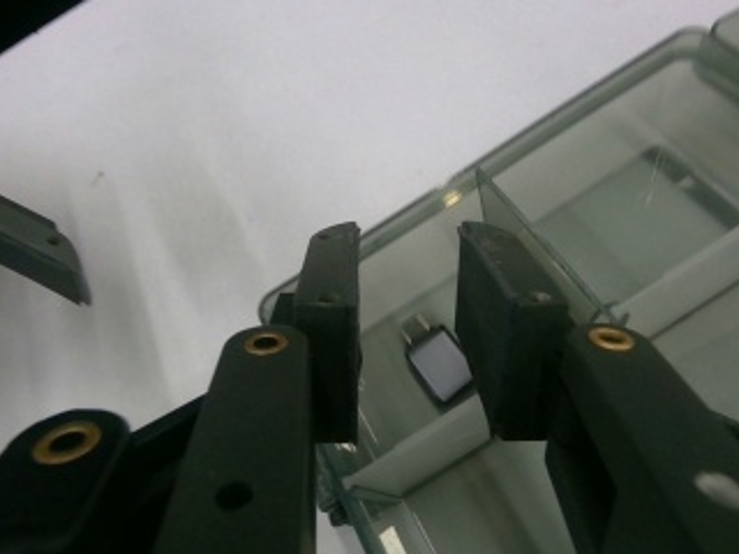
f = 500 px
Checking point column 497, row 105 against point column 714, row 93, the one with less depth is point column 714, row 93.
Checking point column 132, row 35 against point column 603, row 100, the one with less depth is point column 603, row 100.
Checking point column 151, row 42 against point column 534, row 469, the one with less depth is point column 534, row 469.
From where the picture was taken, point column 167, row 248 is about two hundred millimetres away.
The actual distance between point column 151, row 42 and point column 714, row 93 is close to two hundred sixty-four millimetres.
